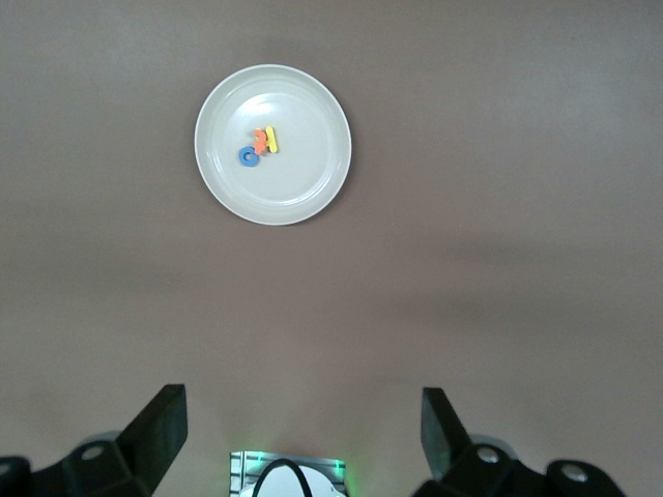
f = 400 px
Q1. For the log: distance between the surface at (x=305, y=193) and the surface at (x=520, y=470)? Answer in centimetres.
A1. 46.7 centimetres

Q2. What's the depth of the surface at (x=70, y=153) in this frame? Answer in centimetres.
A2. 53.5 centimetres

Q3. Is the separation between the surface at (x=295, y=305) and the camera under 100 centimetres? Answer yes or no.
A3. yes

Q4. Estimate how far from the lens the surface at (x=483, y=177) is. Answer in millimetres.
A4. 541 millimetres

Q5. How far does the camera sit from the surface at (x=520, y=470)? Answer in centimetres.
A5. 10.3 centimetres

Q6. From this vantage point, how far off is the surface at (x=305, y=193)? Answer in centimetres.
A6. 54.2 centimetres

